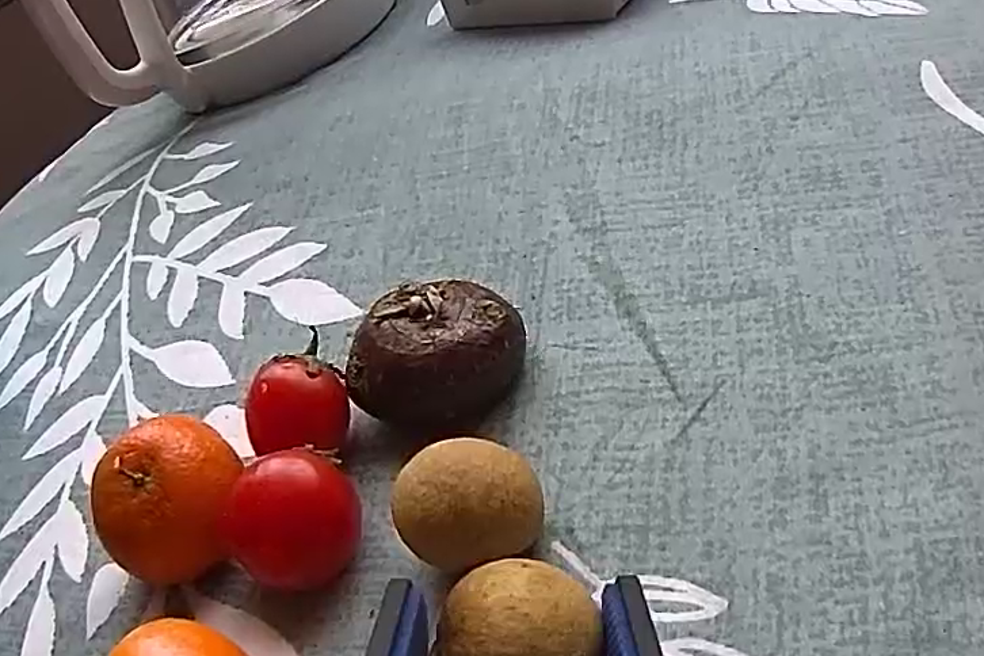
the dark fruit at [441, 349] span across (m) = 0.040
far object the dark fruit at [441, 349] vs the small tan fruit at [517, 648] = dark fruit
